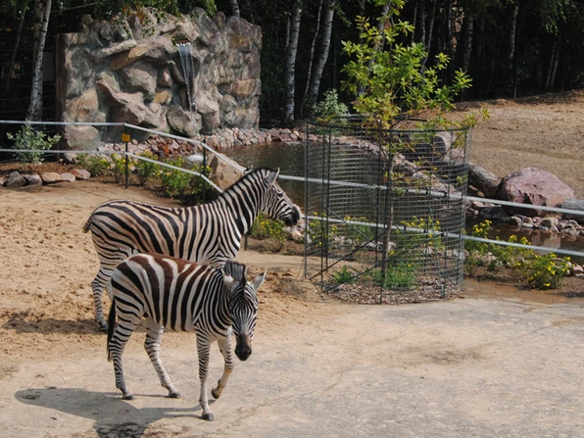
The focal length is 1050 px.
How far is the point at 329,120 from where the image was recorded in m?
12.2

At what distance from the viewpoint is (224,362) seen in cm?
798

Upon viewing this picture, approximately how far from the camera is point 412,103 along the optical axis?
11.8 metres

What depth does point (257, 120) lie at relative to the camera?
23.3 meters

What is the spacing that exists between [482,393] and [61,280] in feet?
16.0

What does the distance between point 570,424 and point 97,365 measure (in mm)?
3812

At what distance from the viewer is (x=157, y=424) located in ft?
24.3

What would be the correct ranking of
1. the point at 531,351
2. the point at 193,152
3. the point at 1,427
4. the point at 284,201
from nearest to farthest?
the point at 1,427 < the point at 531,351 < the point at 284,201 < the point at 193,152

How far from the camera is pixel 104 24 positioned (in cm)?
1866

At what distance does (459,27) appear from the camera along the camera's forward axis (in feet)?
116

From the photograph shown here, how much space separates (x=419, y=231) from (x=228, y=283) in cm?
447

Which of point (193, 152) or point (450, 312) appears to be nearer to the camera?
point (450, 312)

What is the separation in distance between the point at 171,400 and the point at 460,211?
519cm

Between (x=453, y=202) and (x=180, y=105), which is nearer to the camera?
(x=453, y=202)

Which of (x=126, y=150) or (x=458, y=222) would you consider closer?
(x=458, y=222)

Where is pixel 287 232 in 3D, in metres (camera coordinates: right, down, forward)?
(-0.06, 0.18, 14.11)

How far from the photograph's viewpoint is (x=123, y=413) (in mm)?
7602

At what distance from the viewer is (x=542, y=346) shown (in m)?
9.73

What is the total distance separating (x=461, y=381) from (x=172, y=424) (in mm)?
2526

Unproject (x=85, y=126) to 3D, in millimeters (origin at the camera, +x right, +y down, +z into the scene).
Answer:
(-3635, -1623, 18445)

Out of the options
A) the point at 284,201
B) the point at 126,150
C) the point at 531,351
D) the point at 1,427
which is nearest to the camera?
the point at 1,427

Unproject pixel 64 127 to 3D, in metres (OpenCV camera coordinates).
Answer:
(-3.93, -1.57, 18.04)

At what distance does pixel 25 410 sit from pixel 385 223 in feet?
17.1
